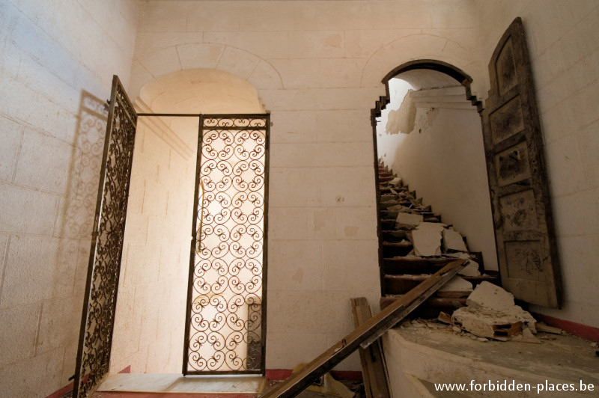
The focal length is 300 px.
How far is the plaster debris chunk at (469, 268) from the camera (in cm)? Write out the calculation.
Edges: (459, 272), (480, 272)
Physical span ≈ 23.8 cm
Apparent span = 480 − 459 = 21 px
Depth = focal length × physical span ÷ apparent span = 300 × 23.8 ÷ 21 = 340.0 cm
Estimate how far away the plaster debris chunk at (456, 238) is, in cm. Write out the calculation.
Edges: (443, 243), (466, 243)
Physical span ≈ 28.8 cm
Apparent span = 466 − 443 = 23 px
Depth = focal length × physical span ÷ apparent span = 300 × 28.8 ÷ 23 = 375.7 cm
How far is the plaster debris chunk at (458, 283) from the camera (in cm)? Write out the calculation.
Edges: (440, 289), (472, 290)
Physical span ≈ 31.5 cm
Apparent span = √((472 − 440)² + (290 − 289)²) = 32 px
Depth = focal length × physical span ÷ apparent span = 300 × 31.5 ÷ 32 = 295.3 cm
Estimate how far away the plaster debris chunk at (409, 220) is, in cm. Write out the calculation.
Edges: (396, 217), (423, 221)
Physical span ≈ 39.5 cm
Apparent span = √((423 − 396)² + (221 − 217)²) = 27 px
Depth = focal length × physical span ÷ apparent span = 300 × 39.5 ÷ 27 = 438.9 cm
